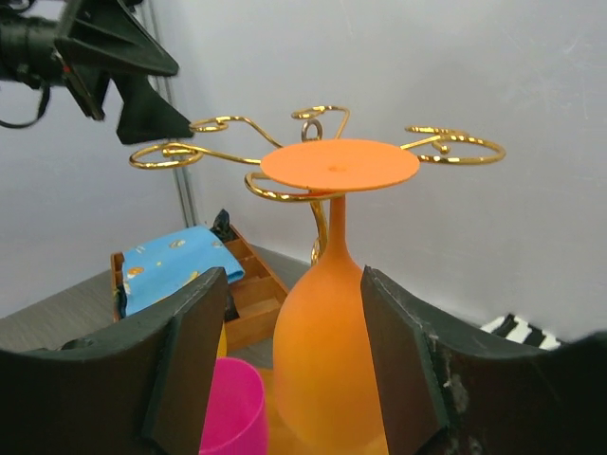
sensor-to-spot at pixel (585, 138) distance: 42.6 cm
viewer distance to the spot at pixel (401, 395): 9.5 cm
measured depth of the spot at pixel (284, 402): 22.7 cm
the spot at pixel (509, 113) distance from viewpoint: 46.4 cm
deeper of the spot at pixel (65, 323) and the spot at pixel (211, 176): the spot at pixel (211, 176)
